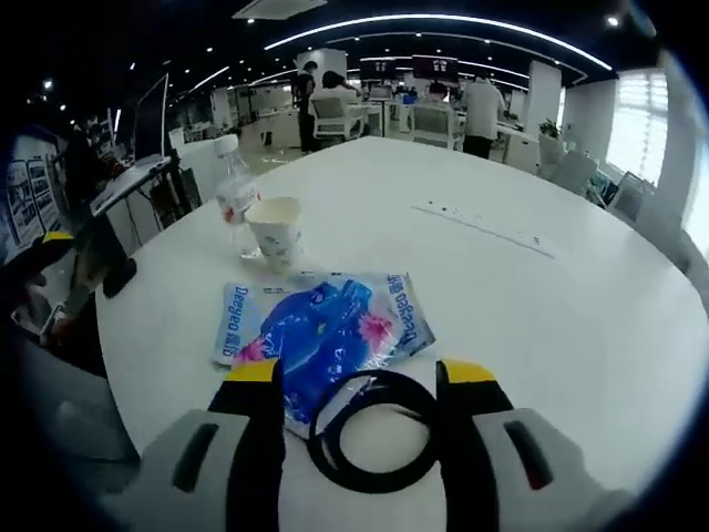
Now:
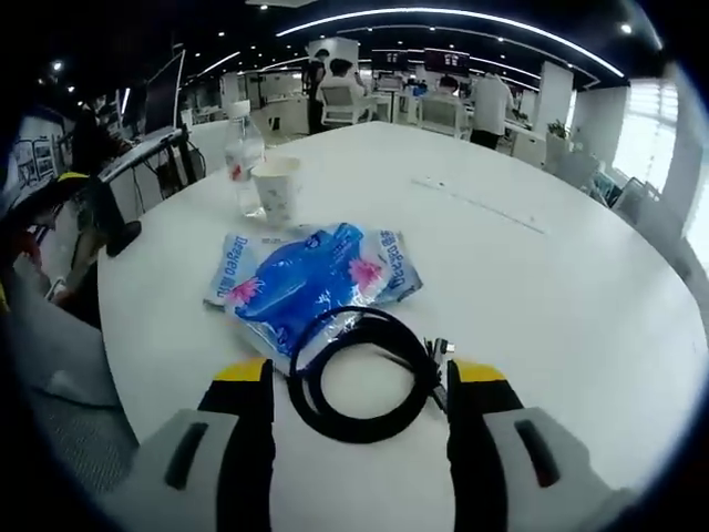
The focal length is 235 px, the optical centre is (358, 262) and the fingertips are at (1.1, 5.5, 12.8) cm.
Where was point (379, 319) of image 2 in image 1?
[393, 379]
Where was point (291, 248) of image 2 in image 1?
[295, 301]
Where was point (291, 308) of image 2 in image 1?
[304, 376]
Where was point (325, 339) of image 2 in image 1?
[341, 402]
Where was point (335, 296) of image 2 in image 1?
[346, 355]
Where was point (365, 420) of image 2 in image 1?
[383, 474]
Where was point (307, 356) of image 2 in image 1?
[325, 420]
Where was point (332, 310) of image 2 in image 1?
[346, 377]
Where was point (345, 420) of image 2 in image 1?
[364, 474]
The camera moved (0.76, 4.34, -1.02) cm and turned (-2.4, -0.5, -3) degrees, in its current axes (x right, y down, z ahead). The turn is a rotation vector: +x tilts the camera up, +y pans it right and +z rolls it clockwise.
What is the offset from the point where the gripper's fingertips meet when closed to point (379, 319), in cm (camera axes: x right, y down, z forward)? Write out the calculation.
In image 1: (393, 379)
Lens distortion: too large to triangulate
Depth ≈ 18.8 cm
Right of the camera = (x - centre x) * depth / focal length = (379 - 358) * 18.8 / 235 = 1.7 cm
Down from the camera = (y - centre y) * depth / focal length = (319 - 262) * 18.8 / 235 = 4.6 cm
From the fingertips = (right, down, depth) - fingertips = (1.7, 4.6, 18.8) - (1.1, 5.5, 12.8) = (0.6, -0.9, 6.0) cm
Would closing now pinch that exact spot? no
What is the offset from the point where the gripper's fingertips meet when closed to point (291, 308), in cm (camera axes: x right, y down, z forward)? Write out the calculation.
In image 1: (304, 376)
Lens distortion: too large to triangulate
Depth ≈ 17.2 cm
Right of the camera ≈ -5.1 cm
Down from the camera ≈ 3.6 cm
From the fingertips = (right, down, depth) - fingertips = (-5.1, 3.6, 17.2) - (1.1, 5.5, 12.8) = (-6.2, -1.9, 4.4) cm
Would closing now pinch that exact spot? no
